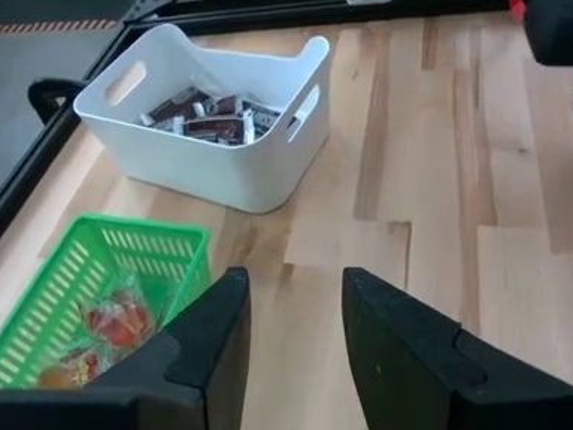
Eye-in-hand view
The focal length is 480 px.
How much farther off is the surface at (200, 72) than the green basket seen at (94, 320) (mm)?
169 mm

Guess how far the surface at (543, 254) is from the lens. Answer in mm.
322 mm

Compute the depth of the surface at (382, 326) in camera coordinates. Answer in mm.
81 mm

Kindly provide the distance between the surface at (200, 72) and the green basket seen at (94, 320). Answer in mm.
275 mm

